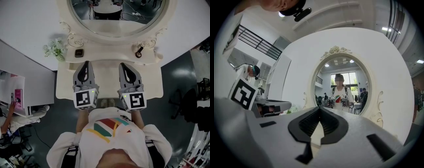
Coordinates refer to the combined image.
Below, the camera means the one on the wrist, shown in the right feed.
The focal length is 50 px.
Prompt: The spot at pixel column 284, row 61 vs the spot at pixel column 277, row 72: is the first one farther from the camera? Reply YES or NO.
Response: YES

Prompt: What's the depth of the spot at pixel column 329, row 124 in this frame? Measure in cm. Answer in a sentence.
Response: The depth is 7.2 cm.

Prompt: Tell me the distance from the viewpoint to the spot at pixel column 356, row 43. Measure in cm. Answer in a sentence.
Response: It's about 35.4 cm away.

